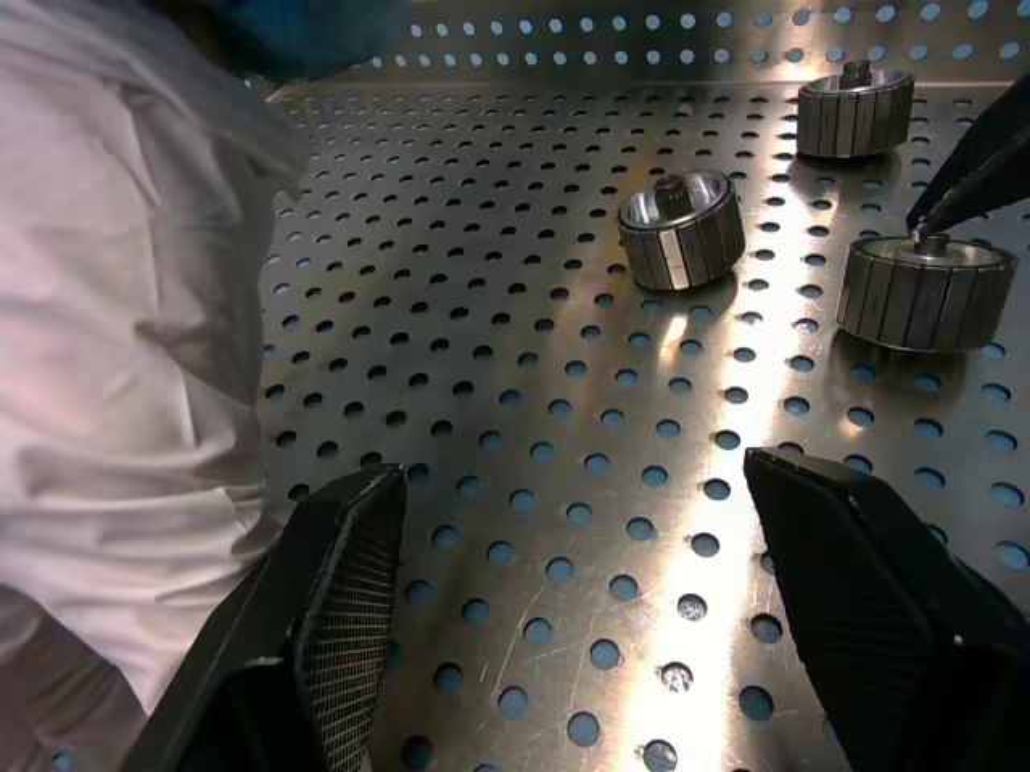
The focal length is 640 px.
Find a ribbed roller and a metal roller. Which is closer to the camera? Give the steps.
Ribbed roller: pixel (853, 113), depth: about 23.3 cm
Metal roller: pixel (681, 229), depth: about 19.3 cm
Depths: 19.3 < 23.3
Answer: metal roller
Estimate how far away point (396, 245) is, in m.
0.262
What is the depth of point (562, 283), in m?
0.228
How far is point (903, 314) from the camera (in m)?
0.162
